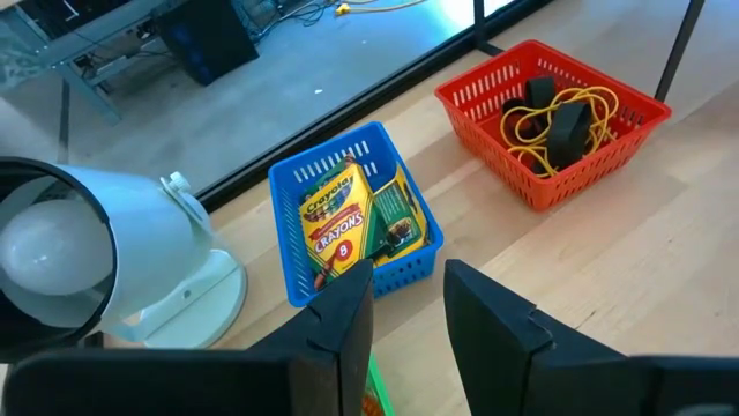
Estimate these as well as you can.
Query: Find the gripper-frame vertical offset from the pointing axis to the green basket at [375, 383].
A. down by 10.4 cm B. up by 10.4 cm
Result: A
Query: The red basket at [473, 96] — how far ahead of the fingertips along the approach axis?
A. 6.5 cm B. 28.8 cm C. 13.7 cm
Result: B
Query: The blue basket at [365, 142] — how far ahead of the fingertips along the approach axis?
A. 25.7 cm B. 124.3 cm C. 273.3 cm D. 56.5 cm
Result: A
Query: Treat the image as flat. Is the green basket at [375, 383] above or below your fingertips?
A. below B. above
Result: A
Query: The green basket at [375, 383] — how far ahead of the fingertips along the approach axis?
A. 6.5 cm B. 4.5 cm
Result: A
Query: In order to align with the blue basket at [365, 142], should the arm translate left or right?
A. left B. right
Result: A
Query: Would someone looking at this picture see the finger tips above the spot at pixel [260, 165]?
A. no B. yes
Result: A
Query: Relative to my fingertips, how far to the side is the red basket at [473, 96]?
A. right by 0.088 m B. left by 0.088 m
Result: A
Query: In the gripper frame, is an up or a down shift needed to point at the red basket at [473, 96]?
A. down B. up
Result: B
